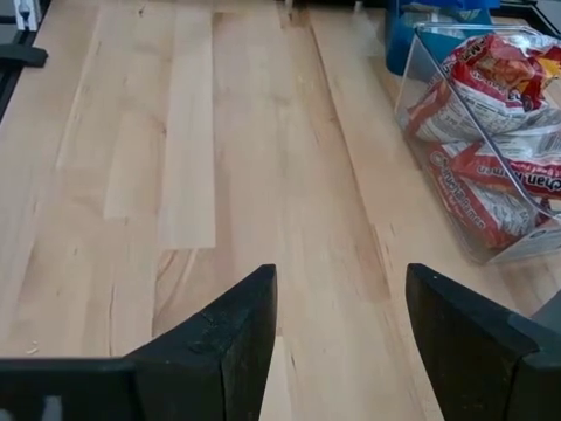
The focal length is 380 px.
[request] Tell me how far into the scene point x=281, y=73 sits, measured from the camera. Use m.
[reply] 0.464 meters
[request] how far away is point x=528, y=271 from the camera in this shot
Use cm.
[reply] 33.1 centimeters
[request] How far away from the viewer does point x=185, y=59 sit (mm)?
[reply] 462 millimeters
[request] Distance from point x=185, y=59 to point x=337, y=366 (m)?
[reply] 0.383 meters
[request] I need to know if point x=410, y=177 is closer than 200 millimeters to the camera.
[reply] no
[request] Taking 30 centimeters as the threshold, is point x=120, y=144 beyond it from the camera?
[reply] yes
